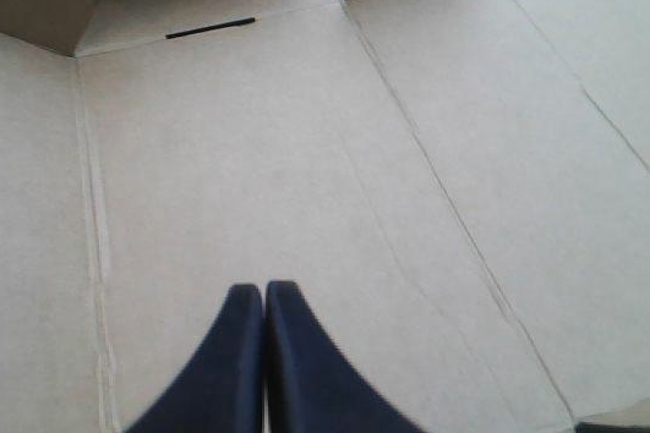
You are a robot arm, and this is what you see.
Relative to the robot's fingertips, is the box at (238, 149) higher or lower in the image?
Higher
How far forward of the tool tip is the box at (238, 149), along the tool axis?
About 0.223 m
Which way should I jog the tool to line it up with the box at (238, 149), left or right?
Left
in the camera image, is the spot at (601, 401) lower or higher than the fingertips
Lower
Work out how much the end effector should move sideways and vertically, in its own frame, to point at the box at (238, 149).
0.010 m to the left, 0.040 m down
